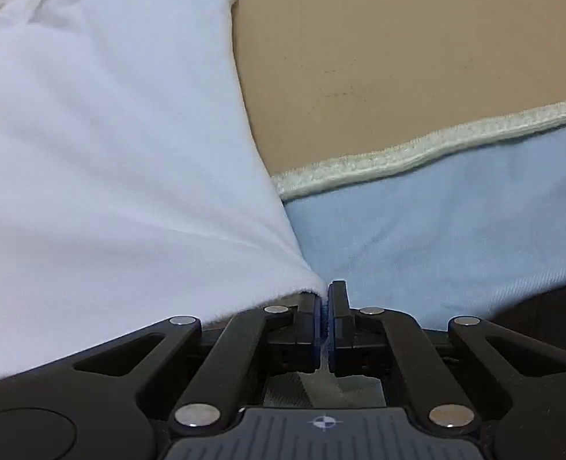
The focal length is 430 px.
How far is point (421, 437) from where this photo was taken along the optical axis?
5.3cm

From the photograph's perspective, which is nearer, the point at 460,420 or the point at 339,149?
the point at 460,420

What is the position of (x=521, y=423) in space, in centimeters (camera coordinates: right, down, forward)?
(3.4, 2.9, 5.2)

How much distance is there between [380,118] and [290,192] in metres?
0.066

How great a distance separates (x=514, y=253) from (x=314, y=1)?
23.5cm

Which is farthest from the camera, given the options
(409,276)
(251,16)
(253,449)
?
(251,16)

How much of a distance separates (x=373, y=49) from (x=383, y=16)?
39 millimetres

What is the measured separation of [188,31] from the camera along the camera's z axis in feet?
0.936

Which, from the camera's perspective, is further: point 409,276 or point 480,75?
point 480,75

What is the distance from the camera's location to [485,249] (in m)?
0.183

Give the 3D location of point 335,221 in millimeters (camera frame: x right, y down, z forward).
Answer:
(25, -4, 206)

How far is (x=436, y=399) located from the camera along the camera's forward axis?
62mm

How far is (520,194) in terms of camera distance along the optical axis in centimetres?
19.0

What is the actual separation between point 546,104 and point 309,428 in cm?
23.4

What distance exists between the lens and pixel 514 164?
198mm

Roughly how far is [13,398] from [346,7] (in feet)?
1.014

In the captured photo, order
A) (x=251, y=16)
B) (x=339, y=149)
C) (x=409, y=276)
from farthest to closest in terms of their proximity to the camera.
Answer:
(x=251, y=16) > (x=339, y=149) > (x=409, y=276)

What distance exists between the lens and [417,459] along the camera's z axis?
0.050 m

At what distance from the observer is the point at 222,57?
26.3cm

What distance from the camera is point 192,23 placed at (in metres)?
0.290

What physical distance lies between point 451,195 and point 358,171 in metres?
0.048

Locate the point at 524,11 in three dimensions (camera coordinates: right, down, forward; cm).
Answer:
(17.5, -15.9, 25.2)
